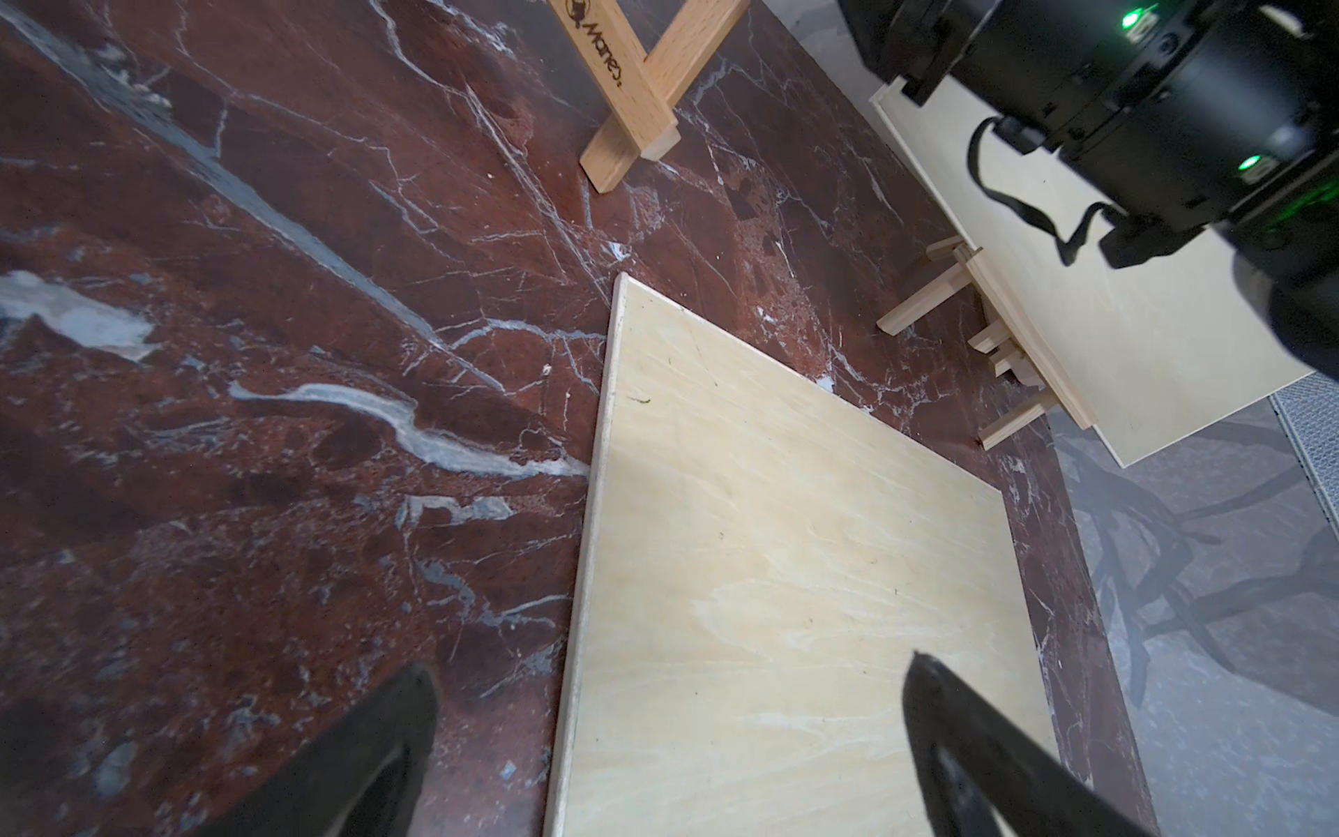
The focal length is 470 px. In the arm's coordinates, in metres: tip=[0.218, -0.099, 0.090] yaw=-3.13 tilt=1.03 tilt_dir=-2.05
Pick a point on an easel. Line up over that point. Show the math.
Easel: at (644, 82)
Going straight down, the gripper lands at: (510, 659)
Gap right in the picture ~ 0.007 m
Gap up in the picture ~ 0.203 m
Picture right, in the arm's axes = (cos(yaw), sin(yaw)) = (cos(-3.13), sin(-3.13)) = (-1.000, -0.012)
Picture up, in the arm's axes = (-sin(yaw), cos(yaw)) = (0.012, -1.000)
Move = gap right * picture right + gap up * picture up = 0.007 * (-1.000, -0.012) + 0.203 * (0.012, -1.000) = (-0.005, -0.203) m
Goal = tip + move = (0.218, -0.099) + (-0.005, -0.203) = (0.213, -0.302) m
Distance to move = sqrt((-0.005)**2 + (-0.203)**2) = 0.203 m
Lined up before moving (within 0.02 m)? 0.203 >= 0.02, so no
